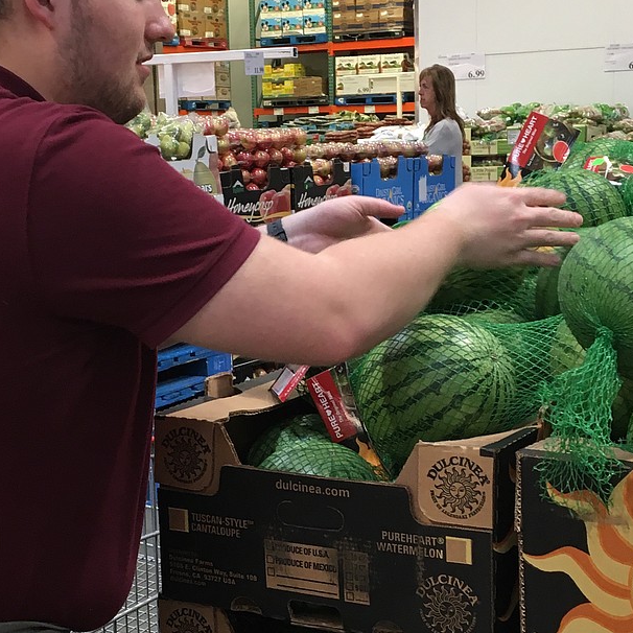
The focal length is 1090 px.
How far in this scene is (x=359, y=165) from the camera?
547 centimetres

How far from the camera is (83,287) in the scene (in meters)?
1.10

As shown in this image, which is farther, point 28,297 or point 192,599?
point 192,599

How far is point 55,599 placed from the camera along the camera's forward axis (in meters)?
1.23

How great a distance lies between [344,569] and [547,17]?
7493 mm

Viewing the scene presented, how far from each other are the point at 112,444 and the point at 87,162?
347mm

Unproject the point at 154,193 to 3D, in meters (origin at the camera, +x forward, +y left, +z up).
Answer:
(1.08, 0.16, 0.12)

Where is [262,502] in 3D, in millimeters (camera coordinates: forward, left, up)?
(1388, 69, -240)

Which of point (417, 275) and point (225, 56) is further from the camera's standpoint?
point (225, 56)

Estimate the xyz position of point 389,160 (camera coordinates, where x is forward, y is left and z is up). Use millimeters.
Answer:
(5893, -383, 830)

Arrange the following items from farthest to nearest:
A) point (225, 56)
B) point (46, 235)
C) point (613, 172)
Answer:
point (225, 56) > point (613, 172) > point (46, 235)

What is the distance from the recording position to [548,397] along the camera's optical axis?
1.26 meters

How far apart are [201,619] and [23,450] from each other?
1.39 feet

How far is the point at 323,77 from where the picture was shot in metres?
10.8

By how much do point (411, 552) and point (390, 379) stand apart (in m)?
0.24

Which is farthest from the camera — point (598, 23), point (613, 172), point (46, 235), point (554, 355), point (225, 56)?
point (598, 23)

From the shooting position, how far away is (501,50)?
839 centimetres

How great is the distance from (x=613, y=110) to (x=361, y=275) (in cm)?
682

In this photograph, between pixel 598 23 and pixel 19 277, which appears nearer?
pixel 19 277

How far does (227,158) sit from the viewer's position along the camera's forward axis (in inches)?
199

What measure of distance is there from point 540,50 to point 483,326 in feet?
23.8

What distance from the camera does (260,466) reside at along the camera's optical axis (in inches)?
58.7

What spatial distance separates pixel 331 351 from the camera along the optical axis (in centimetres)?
117
